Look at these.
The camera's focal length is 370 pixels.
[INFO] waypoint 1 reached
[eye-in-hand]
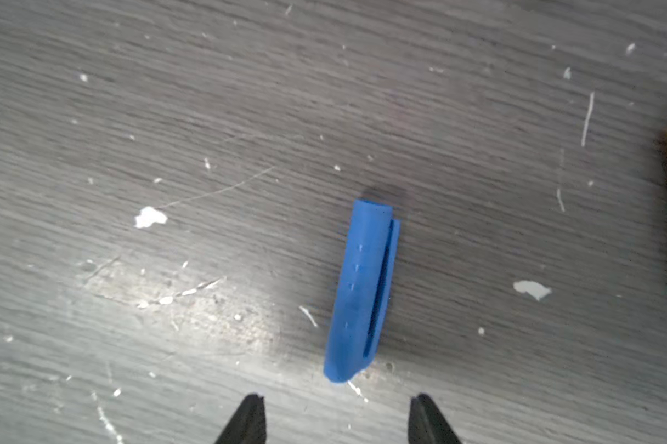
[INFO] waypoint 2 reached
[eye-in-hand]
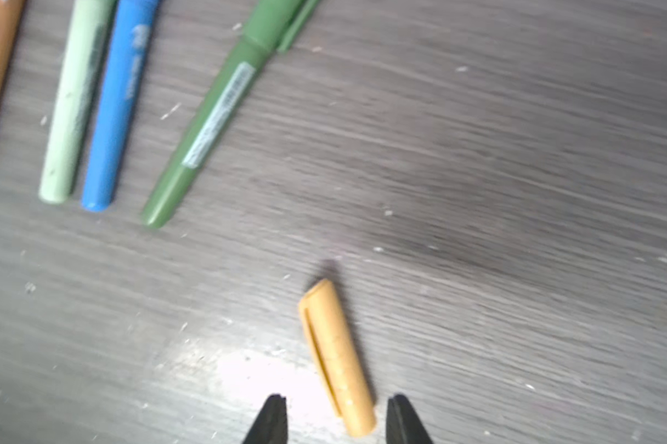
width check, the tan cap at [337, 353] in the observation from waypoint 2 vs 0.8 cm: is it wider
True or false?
True.

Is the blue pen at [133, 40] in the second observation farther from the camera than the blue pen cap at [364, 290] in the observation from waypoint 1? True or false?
True.

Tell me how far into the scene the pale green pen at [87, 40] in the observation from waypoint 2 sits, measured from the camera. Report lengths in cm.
14.5

